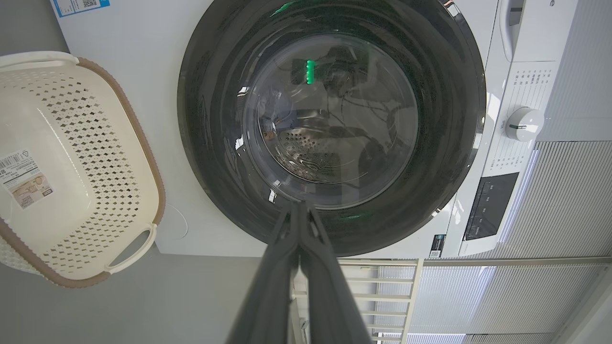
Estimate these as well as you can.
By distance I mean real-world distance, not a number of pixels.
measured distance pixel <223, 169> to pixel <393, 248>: 36.1 centimeters
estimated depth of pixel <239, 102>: 37.4 centimeters
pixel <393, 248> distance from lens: 46.6 centimeters
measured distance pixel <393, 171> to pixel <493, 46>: 22.0 centimeters
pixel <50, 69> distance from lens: 27.6 centimeters
